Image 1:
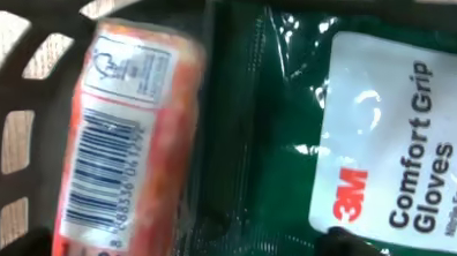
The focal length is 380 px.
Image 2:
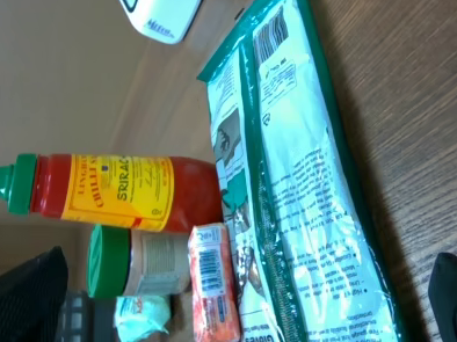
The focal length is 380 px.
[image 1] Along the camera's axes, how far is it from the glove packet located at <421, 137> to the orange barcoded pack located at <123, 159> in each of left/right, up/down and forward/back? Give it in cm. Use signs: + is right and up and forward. -9.8, 0.0, -6.1
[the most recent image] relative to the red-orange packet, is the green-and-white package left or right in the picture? right
